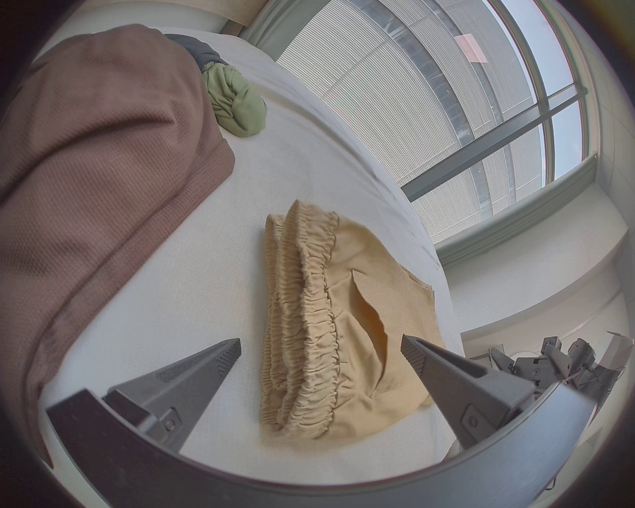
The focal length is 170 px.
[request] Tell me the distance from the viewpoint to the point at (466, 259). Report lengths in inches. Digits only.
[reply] 61.4
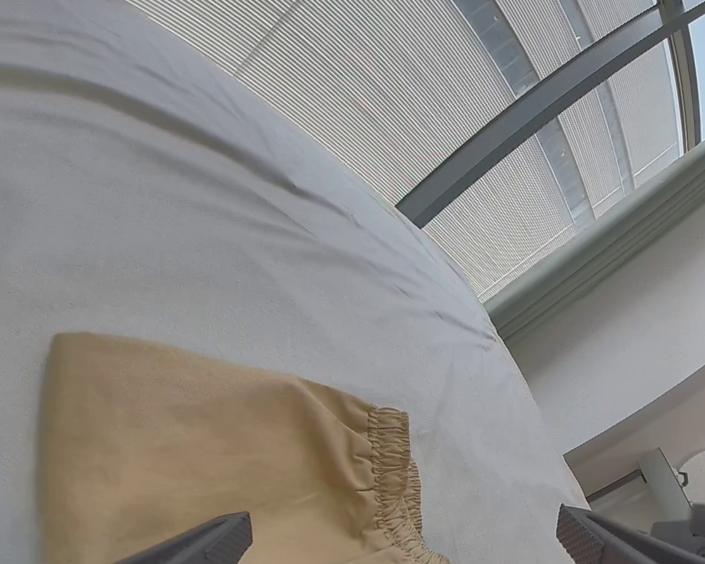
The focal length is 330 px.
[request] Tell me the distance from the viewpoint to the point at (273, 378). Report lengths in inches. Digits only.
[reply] 7.8
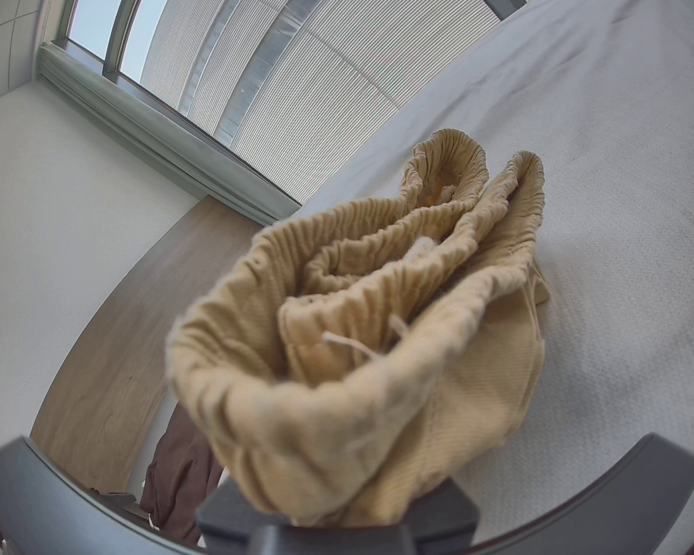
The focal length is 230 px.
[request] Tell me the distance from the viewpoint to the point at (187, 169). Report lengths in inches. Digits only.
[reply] 38.6
